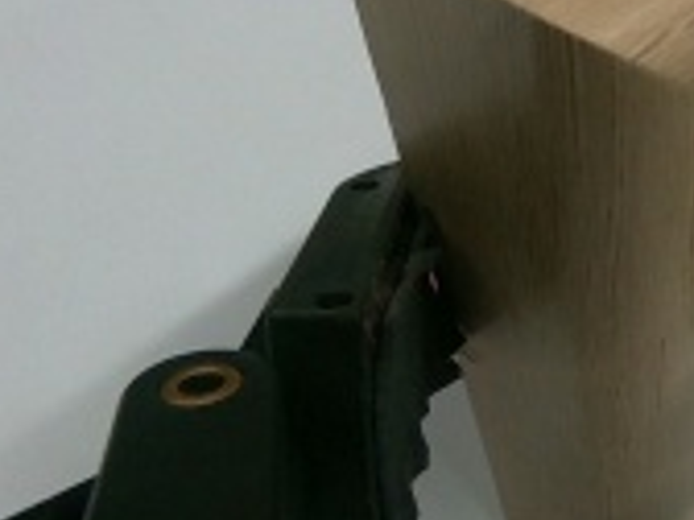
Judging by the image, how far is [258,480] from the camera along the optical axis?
0.206 ft

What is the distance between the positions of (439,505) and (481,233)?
3.67 inches

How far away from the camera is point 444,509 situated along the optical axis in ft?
0.534

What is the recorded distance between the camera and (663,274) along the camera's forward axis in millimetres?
68

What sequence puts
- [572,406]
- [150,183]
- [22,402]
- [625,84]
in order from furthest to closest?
1. [150,183]
2. [22,402]
3. [572,406]
4. [625,84]

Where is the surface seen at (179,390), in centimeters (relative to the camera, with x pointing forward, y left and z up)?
(7.4, 1.2, -1.0)

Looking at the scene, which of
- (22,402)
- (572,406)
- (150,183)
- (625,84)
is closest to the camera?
(625,84)

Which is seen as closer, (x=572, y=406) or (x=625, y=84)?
(x=625, y=84)

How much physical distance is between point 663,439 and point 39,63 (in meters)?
0.188

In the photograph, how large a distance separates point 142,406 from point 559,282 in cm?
3.4

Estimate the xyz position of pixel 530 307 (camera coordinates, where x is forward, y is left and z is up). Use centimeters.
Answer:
(8.2, -1.7, -0.4)

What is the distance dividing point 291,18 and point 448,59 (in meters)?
0.166

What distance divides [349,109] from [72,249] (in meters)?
0.066

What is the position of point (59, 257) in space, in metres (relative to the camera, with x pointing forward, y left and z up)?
(0.200, 0.058, 0.001)

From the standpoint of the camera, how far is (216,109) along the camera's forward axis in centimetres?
21.7

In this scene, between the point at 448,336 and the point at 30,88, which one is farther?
the point at 30,88

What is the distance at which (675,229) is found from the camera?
0.213 ft

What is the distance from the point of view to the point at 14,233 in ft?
0.672

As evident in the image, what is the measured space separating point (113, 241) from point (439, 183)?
5.08 inches

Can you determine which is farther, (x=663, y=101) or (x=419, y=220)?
(x=419, y=220)

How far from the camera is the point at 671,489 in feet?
0.310

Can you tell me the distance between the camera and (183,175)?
0.208m

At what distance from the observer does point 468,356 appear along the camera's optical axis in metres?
0.104
